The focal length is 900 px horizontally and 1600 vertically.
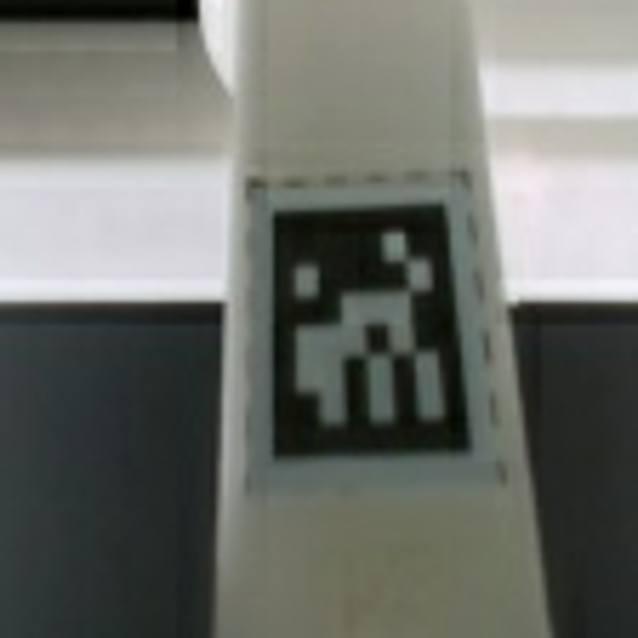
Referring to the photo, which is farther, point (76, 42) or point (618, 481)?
point (618, 481)

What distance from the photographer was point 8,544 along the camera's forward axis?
0.258 m

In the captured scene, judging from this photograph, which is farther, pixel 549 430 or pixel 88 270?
pixel 549 430

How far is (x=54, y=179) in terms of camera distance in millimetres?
175

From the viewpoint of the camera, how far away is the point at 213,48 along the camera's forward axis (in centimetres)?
18.4

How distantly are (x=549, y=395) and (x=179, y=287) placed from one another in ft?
0.341

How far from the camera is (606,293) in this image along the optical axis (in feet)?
0.604

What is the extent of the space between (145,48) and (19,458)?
9.0 centimetres

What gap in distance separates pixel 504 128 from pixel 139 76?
74 millimetres

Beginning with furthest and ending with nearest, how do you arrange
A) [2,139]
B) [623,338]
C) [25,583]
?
[25,583] > [623,338] > [2,139]

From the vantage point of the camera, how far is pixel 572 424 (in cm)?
23.8

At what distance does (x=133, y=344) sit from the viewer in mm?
230

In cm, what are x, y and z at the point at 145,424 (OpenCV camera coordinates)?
(-4.6, 1.6, 24.0)

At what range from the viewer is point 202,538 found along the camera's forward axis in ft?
0.840

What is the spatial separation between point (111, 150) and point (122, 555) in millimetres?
104

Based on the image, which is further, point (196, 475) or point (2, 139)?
point (196, 475)

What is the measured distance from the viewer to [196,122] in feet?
0.585

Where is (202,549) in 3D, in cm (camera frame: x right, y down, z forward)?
(-3.3, 3.7, 25.8)

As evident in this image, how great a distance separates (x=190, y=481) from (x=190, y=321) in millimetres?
33

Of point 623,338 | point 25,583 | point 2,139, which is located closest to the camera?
point 2,139

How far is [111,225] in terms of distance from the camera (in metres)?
0.178

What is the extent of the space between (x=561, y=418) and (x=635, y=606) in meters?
0.051

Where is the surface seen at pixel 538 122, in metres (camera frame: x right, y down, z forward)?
(0.043, -0.022, 0.174)
